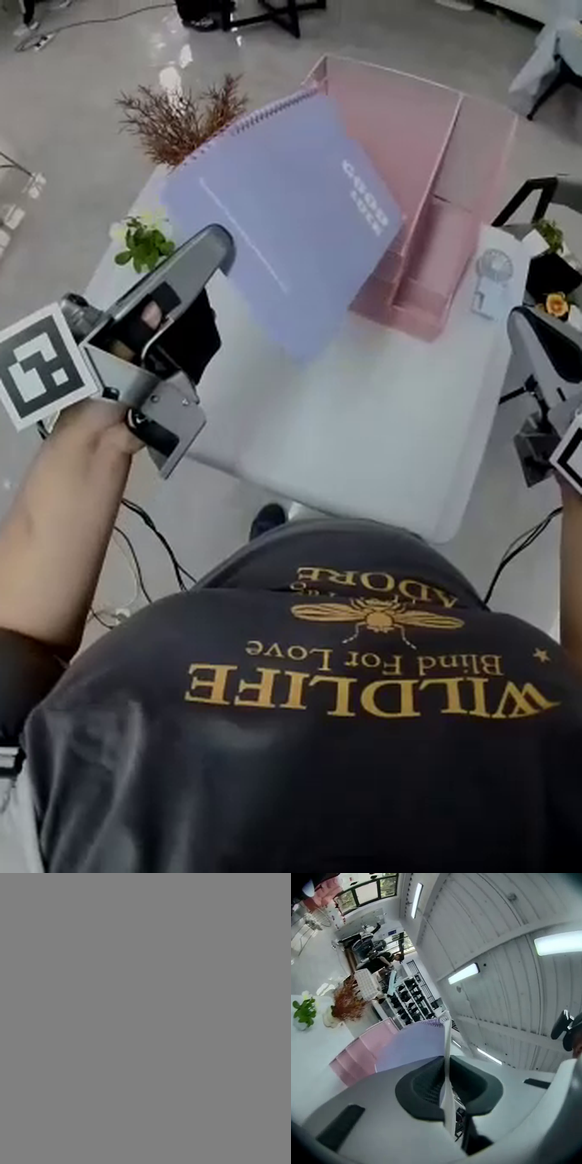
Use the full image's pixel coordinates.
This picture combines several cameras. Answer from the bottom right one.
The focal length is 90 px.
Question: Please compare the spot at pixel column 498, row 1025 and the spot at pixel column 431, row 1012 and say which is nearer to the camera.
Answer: the spot at pixel column 498, row 1025

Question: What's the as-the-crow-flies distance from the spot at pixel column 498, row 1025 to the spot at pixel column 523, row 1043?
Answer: 85 cm

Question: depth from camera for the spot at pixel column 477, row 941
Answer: 120 cm

